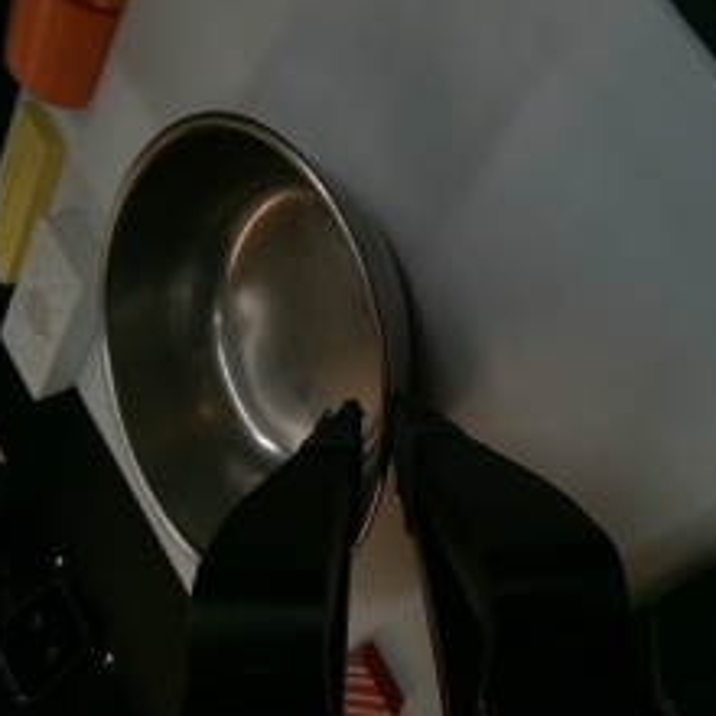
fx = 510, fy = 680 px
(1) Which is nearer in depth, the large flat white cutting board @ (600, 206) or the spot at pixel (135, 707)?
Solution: the large flat white cutting board @ (600, 206)
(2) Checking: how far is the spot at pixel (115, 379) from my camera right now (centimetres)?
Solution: 16.5 centimetres or so.
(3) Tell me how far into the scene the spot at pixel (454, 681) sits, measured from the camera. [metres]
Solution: Around 0.101 metres.
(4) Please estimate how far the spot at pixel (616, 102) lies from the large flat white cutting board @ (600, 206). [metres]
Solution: That's roughly 0.021 metres.
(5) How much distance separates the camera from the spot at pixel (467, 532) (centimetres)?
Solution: It's about 8.1 centimetres away.
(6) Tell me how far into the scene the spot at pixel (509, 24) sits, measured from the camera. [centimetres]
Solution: It's 15.0 centimetres away.
